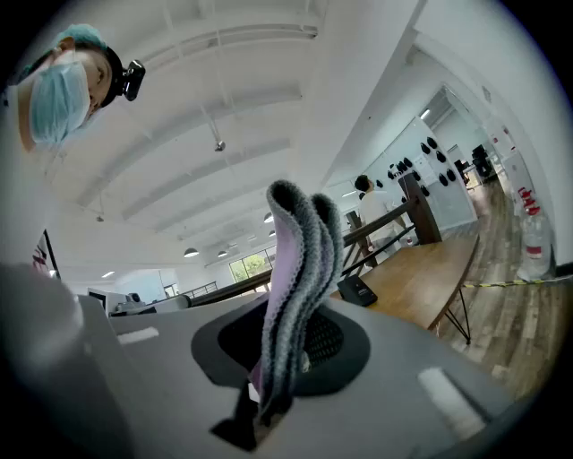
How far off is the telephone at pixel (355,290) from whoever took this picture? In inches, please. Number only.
25.4

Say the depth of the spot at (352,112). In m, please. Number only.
1.462

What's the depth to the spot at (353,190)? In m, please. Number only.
4.180

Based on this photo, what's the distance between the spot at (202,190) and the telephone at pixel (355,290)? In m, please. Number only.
4.707

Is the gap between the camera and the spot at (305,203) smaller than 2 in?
no

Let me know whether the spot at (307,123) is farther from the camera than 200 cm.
yes

